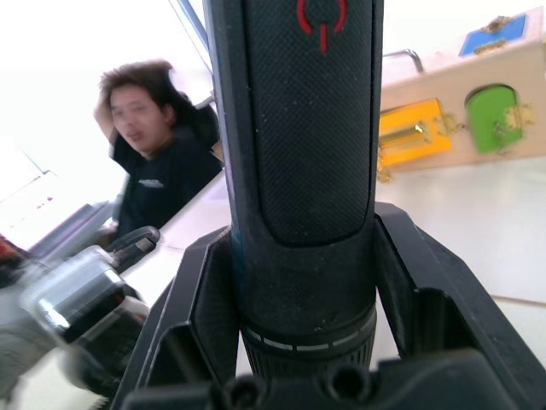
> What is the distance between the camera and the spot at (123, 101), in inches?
37.2 inches
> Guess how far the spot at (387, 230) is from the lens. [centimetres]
7.3 centimetres
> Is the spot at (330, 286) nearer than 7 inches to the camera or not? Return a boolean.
True
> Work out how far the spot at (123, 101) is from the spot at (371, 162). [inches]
40.2 inches
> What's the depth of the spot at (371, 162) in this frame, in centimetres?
6.9 centimetres
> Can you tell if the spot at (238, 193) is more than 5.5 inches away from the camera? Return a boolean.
False
